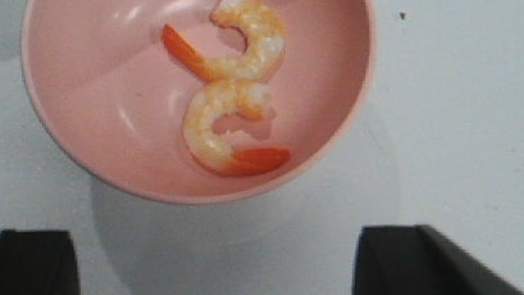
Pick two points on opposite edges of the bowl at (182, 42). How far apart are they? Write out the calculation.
True span ≈ 13.1 cm
Endpoints: (22, 42), (373, 42)
Apparent span = 373 - 22 = 351 px
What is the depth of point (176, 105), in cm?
28.3
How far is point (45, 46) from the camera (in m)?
0.248
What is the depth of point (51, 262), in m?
0.099
